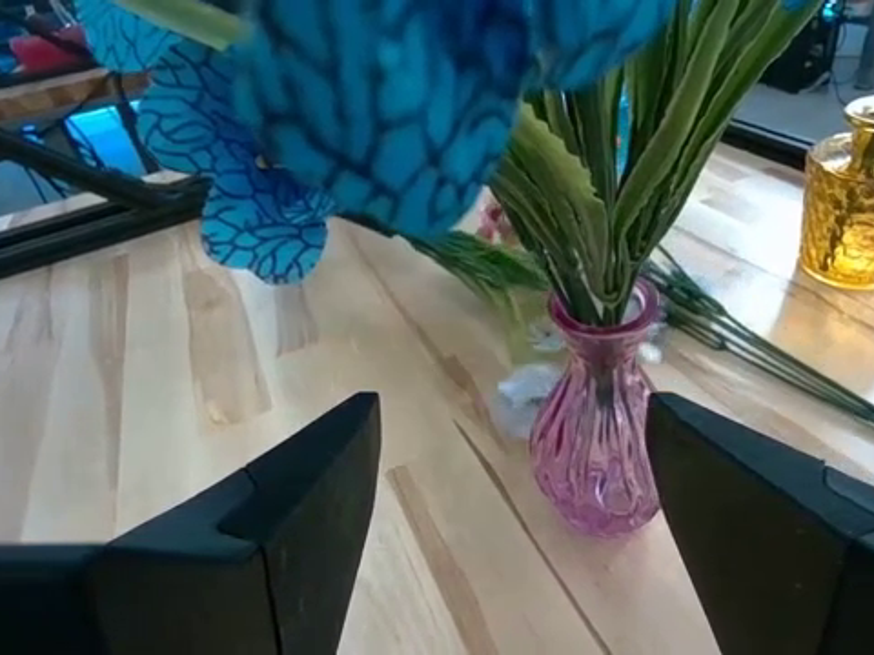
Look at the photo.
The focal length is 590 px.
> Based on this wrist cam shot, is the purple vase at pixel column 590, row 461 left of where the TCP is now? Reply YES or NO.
NO
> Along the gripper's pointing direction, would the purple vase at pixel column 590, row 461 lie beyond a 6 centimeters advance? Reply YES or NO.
YES
